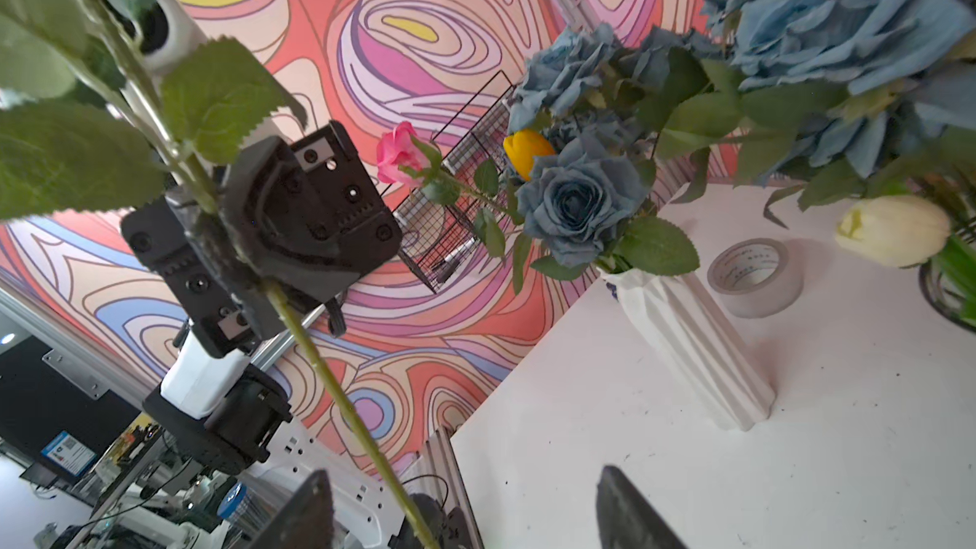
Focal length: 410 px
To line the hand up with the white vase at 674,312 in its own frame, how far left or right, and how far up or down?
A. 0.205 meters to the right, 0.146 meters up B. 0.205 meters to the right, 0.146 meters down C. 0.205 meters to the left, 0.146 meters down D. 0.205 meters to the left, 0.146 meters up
B. 0.205 meters to the right, 0.146 meters down
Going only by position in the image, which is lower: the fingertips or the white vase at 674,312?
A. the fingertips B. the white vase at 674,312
A. the fingertips
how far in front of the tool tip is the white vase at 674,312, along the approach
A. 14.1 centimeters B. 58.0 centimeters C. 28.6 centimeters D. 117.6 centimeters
C. 28.6 centimeters
